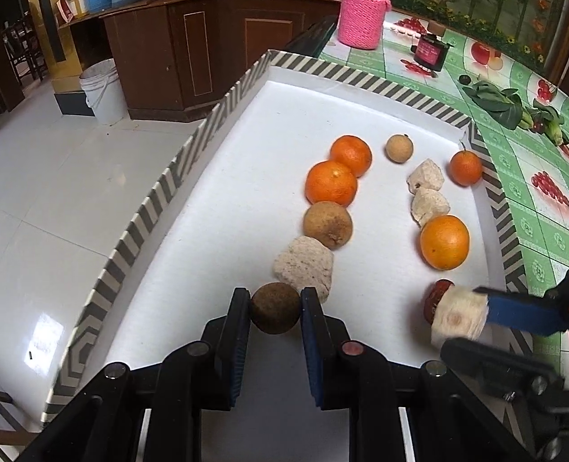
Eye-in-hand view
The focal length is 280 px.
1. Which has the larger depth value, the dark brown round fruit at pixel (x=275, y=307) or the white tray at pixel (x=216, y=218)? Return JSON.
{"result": "white tray"}
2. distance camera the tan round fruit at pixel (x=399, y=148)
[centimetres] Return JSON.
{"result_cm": 20.1}
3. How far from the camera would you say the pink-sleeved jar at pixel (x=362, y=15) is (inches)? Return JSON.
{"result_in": 13.4}
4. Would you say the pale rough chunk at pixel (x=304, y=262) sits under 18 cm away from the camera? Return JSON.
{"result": true}
